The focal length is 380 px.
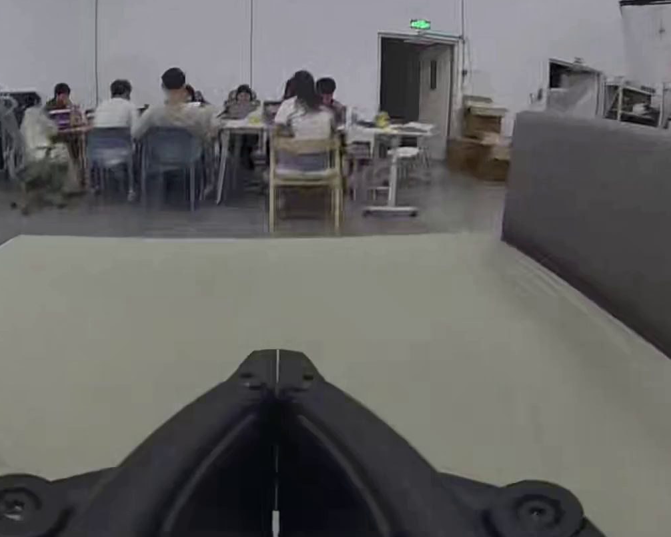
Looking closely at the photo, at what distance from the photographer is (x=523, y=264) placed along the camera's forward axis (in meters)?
1.245

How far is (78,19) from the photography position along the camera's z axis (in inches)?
163.13

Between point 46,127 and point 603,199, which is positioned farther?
point 46,127

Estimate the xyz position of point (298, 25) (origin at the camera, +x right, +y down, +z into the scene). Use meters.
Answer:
(-0.491, -3.737, 5.008)

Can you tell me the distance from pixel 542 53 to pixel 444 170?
348.3cm

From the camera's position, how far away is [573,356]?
2.578 ft

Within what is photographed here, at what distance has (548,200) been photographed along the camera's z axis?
1189 mm

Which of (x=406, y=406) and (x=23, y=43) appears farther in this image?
(x=23, y=43)

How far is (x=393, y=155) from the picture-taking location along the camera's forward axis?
3.165 metres

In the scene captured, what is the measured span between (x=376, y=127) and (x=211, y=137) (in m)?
1.510

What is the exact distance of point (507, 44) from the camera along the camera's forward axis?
5.808 metres

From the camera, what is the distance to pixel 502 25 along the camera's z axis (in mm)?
5637

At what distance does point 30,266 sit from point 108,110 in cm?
247.6

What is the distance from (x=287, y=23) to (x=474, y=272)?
214.29 inches

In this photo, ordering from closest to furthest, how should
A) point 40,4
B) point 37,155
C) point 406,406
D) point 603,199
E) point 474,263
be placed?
point 406,406 → point 603,199 → point 474,263 → point 37,155 → point 40,4

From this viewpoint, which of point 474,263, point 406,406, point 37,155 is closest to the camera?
point 406,406

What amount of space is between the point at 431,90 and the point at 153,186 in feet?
17.556

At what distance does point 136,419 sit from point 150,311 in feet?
1.231

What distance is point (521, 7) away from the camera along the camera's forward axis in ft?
18.197

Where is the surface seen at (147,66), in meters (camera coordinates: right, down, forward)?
(-2.900, -3.070, 4.772)

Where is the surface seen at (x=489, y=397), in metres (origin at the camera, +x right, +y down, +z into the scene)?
(0.300, 0.258, 0.692)

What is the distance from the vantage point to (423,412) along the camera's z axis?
65.8cm

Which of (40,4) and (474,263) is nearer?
(474,263)
